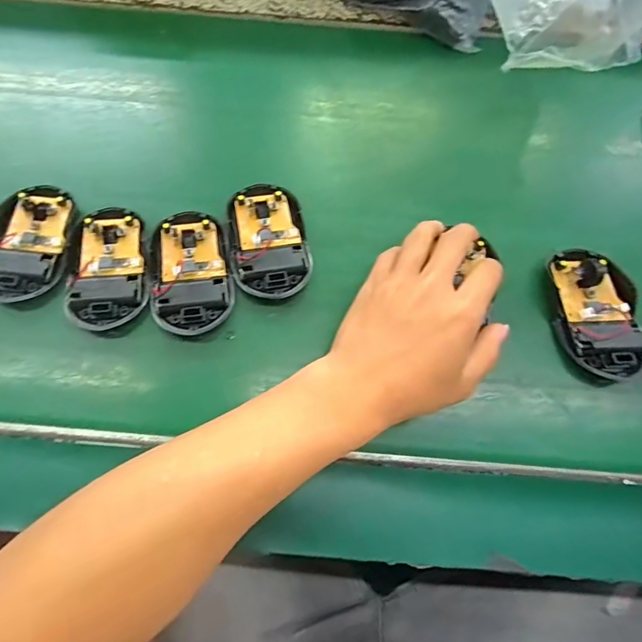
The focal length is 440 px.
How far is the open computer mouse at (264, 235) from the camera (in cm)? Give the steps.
Opposite edges: (270, 184), (270, 301)
Actual size ≈ 8.9 cm
Apparent size = 301 - 184 = 117 px
Depth = focal length × actual size / apparent size = 440 × 8.9 / 117 = 33.5 cm
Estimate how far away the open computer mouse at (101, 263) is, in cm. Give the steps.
Opposite edges: (106, 208), (106, 332)
Actual size ≈ 9.1 cm
Apparent size = 332 - 208 = 124 px
Depth = focal length × actual size / apparent size = 440 × 9.1 / 124 = 32.3 cm
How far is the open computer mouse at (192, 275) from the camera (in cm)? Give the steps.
Opposite edges: (192, 211), (192, 337)
Actual size ≈ 9.2 cm
Apparent size = 337 - 211 = 126 px
Depth = focal length × actual size / apparent size = 440 × 9.2 / 126 = 32.1 cm
